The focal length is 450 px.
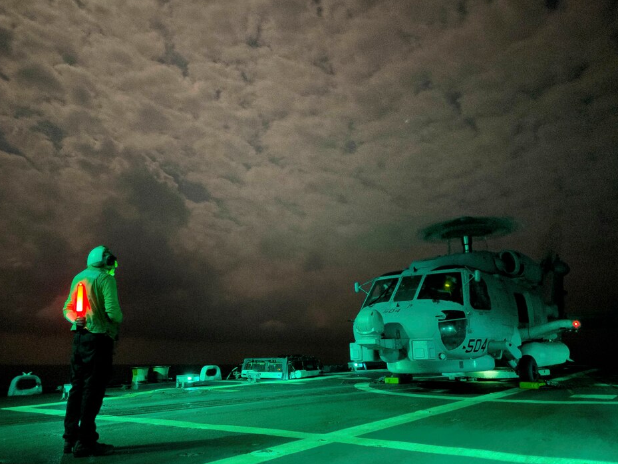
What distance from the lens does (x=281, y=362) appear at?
58.0 ft

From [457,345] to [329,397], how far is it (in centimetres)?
360

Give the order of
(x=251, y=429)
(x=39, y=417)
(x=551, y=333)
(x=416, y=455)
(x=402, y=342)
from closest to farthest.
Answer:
(x=416, y=455) → (x=251, y=429) → (x=39, y=417) → (x=402, y=342) → (x=551, y=333)

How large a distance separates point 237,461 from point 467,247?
14528 mm

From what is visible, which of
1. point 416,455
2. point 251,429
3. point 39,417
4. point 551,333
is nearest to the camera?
point 416,455

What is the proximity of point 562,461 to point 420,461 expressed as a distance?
4.50 feet

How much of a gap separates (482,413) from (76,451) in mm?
6176

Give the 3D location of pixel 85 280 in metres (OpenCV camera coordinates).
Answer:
(-2.45, 0.54, 4.84)

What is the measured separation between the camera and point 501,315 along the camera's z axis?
12970 mm

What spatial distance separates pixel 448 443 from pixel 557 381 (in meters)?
12.9

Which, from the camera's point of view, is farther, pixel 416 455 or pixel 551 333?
pixel 551 333

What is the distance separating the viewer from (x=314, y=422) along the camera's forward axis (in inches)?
259

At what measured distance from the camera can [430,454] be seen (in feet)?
15.4

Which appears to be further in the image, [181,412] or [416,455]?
[181,412]

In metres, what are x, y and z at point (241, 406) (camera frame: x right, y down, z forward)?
(-1.30, 3.33, 8.54)

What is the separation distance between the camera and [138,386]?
13.7 meters

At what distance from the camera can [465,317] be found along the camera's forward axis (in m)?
11.6

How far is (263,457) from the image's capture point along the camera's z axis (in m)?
4.39

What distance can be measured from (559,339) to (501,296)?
247 inches

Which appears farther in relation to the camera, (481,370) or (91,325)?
(481,370)

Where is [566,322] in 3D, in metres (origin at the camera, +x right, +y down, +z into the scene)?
(8.38, 2.96, 14.98)

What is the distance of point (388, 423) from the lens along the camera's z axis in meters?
6.57

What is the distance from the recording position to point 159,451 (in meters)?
4.70
